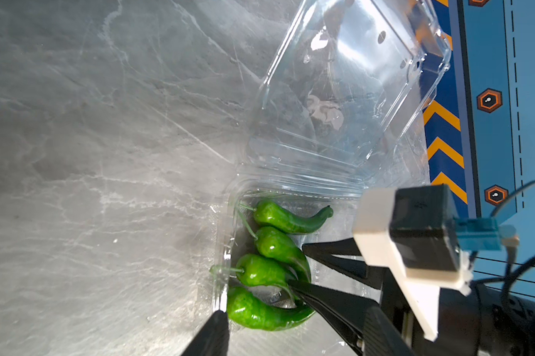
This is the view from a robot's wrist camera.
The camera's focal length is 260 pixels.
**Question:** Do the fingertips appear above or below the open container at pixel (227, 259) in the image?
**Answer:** Below

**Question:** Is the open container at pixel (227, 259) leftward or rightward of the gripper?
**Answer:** Left

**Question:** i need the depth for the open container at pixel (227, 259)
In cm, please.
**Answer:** 20.6 cm

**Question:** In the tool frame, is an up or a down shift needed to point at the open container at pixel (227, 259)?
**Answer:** Down

